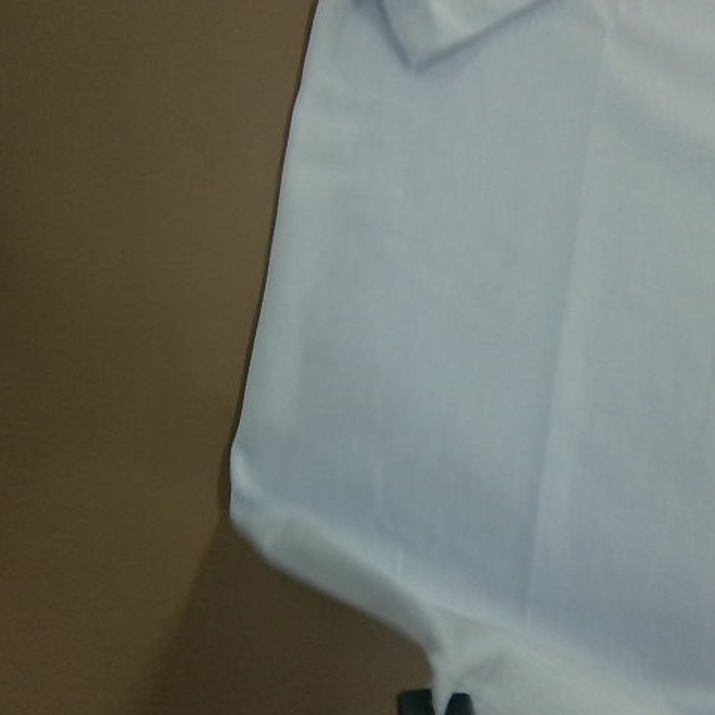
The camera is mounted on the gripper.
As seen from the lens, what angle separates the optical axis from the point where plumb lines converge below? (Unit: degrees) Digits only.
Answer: 11
